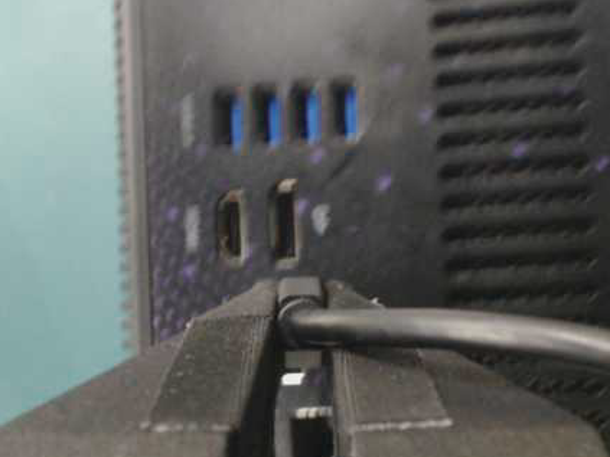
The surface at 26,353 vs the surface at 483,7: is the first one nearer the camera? no
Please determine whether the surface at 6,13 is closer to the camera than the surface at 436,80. no
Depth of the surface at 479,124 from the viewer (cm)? 19.9cm
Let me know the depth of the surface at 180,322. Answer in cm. 20.7cm
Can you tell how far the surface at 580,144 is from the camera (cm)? 19.5cm
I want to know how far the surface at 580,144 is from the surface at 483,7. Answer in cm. 3.5cm
